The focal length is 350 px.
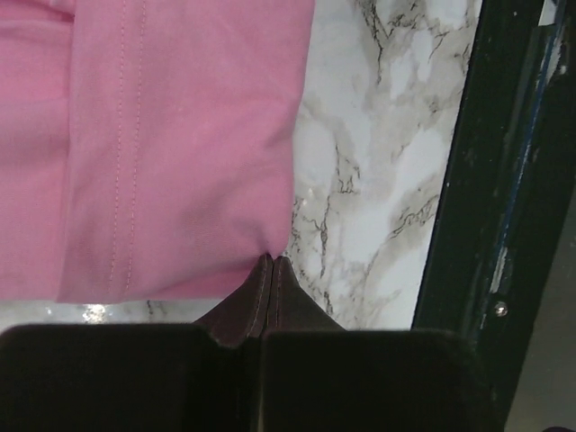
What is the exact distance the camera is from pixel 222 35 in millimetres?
141

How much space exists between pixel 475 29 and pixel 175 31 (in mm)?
174

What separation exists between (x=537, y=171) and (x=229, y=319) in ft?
0.853

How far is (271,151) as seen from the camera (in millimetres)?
152

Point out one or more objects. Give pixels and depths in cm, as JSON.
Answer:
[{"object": "t-shirt", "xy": [180, 135], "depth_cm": 14.4}]

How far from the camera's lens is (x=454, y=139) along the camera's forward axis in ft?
0.725

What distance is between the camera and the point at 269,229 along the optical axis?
0.154m

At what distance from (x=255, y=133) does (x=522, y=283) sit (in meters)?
0.246

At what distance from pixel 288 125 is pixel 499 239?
191mm

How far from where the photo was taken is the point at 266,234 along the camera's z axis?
0.154 m

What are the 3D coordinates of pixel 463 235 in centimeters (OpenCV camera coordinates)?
(11.9, 1.0, 24.2)

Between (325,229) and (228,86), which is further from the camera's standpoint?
(325,229)

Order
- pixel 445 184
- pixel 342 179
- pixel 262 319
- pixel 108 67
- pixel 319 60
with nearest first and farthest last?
pixel 262 319 < pixel 108 67 < pixel 319 60 < pixel 342 179 < pixel 445 184

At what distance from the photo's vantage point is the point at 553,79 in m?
0.234

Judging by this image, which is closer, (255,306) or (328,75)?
(255,306)

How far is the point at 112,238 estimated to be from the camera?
14.0 cm

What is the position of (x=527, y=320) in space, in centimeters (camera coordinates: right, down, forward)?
(19.4, 8.2, 28.5)

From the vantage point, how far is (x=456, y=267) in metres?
0.246
